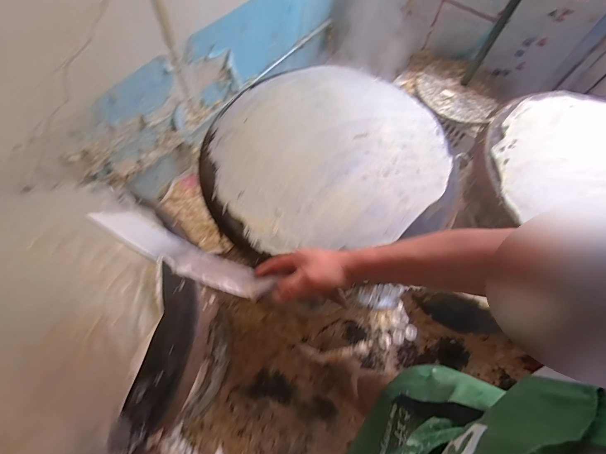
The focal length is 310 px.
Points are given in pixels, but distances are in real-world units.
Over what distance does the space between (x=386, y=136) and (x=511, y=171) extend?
1.103 ft

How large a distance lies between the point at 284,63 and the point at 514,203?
125.6 centimetres

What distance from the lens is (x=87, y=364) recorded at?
0.558 m

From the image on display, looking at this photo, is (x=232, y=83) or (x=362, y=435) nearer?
(x=362, y=435)

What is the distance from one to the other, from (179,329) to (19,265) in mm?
333

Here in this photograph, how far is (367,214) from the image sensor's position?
0.701 m

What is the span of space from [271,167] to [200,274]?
38.0 centimetres

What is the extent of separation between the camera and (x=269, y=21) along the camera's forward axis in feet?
4.521

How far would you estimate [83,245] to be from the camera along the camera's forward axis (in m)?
0.622

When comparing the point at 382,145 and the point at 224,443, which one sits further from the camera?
the point at 224,443

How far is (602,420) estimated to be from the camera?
0.197 meters

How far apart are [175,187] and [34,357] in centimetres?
102.5

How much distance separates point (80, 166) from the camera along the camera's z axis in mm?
1024

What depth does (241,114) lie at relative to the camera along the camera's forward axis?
82.8 cm

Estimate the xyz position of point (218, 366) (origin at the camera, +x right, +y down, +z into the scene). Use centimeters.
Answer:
(-27.3, 44.9, 100.9)

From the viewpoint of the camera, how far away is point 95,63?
2.852 ft

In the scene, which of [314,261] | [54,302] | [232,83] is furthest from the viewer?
[232,83]

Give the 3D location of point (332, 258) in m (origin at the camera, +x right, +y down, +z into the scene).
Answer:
(0.041, 0.044, 0.435)

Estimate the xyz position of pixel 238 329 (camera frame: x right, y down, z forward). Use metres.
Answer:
(-0.257, 0.408, 1.247)

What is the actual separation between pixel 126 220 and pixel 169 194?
1062 mm

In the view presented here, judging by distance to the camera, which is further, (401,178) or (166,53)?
(166,53)

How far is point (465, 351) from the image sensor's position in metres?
1.352

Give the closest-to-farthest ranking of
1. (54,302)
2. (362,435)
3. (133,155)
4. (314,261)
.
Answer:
(314,261) → (54,302) → (362,435) → (133,155)
